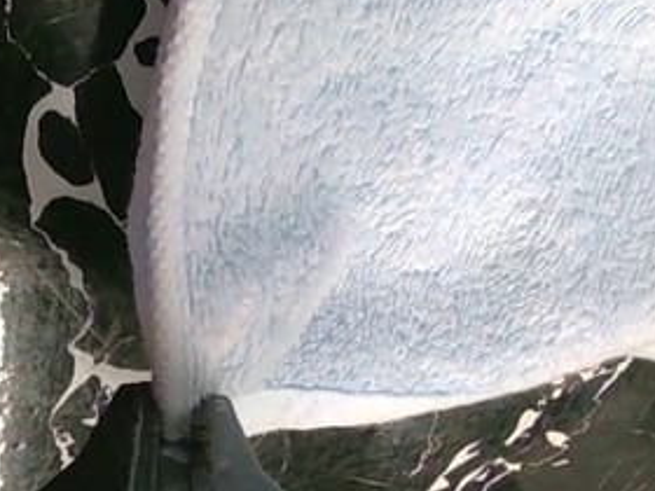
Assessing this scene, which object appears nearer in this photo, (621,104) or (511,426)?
(621,104)

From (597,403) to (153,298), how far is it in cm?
16.8

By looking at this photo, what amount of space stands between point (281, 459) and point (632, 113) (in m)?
0.109

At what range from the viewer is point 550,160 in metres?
0.178

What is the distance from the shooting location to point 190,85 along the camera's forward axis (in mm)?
123

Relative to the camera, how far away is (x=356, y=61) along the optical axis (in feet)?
0.472

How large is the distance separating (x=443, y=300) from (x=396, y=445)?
0.063 m

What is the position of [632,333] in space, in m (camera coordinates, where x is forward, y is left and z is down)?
(0.221, -0.069, 0.021)

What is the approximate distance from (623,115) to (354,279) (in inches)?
2.37

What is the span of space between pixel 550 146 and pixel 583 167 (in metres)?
0.011

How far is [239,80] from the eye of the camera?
13.4cm

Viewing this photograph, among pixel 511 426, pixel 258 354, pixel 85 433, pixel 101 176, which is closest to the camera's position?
pixel 85 433

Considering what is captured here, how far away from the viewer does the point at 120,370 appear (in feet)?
0.551

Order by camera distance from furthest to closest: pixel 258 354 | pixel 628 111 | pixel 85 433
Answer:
pixel 628 111 > pixel 258 354 > pixel 85 433

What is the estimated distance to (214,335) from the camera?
15.2cm

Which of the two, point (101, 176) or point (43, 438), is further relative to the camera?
point (43, 438)

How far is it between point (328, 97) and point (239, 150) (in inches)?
0.64

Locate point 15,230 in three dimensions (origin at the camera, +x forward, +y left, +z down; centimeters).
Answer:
(13.6, 4.8, -0.2)

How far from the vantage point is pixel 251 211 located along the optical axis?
0.147m

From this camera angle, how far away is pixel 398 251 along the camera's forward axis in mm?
170

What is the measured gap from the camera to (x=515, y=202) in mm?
179

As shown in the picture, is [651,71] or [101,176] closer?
[101,176]

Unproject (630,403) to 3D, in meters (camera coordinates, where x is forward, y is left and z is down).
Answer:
(0.274, -0.086, 0.046)
